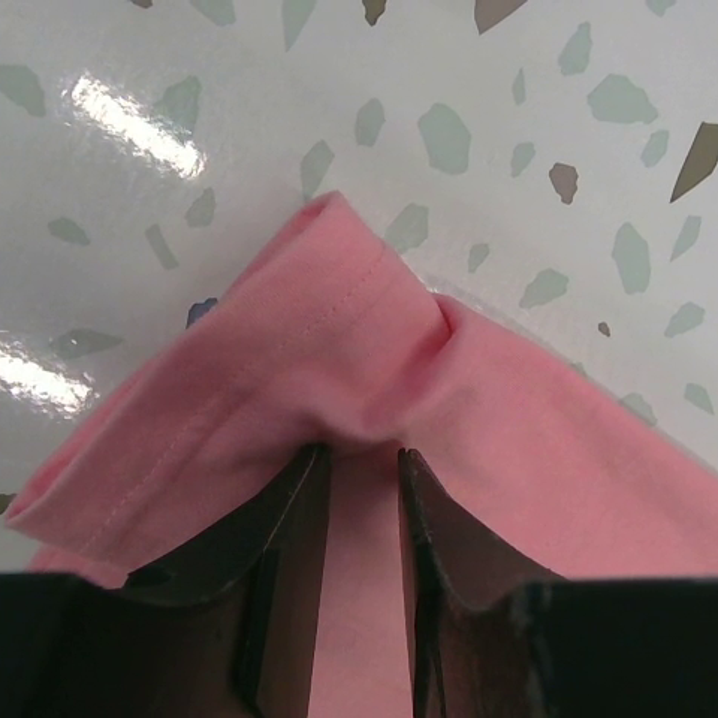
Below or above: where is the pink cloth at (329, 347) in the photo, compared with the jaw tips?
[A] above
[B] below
A
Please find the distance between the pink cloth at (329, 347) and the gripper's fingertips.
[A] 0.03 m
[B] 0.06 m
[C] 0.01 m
A
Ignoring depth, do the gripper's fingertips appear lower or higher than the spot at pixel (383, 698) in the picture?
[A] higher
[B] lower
A
